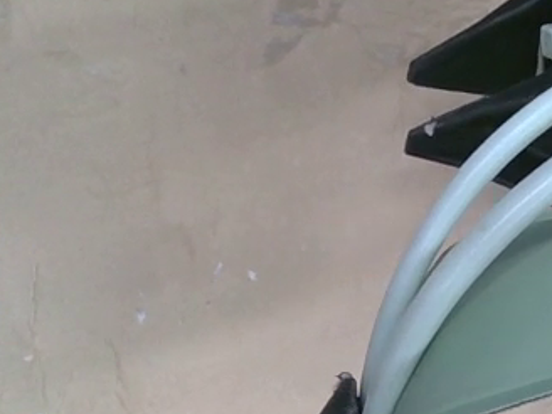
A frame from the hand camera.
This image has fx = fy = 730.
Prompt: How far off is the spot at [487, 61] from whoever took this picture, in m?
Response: 0.347 m.

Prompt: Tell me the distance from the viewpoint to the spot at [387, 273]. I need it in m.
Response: 0.501 m.

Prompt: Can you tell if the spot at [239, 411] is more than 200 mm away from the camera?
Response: Yes.

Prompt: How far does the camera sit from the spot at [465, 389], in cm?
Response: 10.2 cm.

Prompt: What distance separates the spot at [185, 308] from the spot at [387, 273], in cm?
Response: 13.7 cm.

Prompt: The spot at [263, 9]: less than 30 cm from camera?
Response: No.

